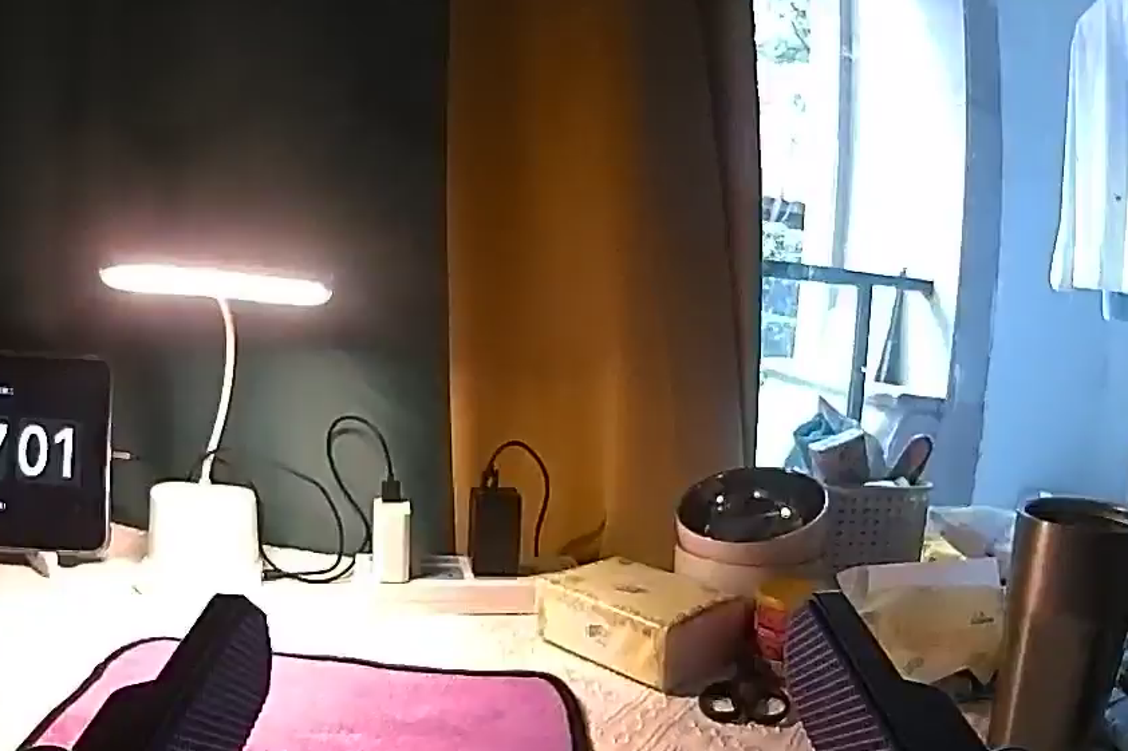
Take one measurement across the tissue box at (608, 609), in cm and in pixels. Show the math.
Actual size ≈ 15.4 cm
Edges: (538, 582), (737, 659)
Size in pixels = √((737 − 538)² + (659 − 582)²) = 213 px
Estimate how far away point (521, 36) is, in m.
0.675
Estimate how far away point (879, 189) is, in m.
2.449
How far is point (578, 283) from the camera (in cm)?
68.5
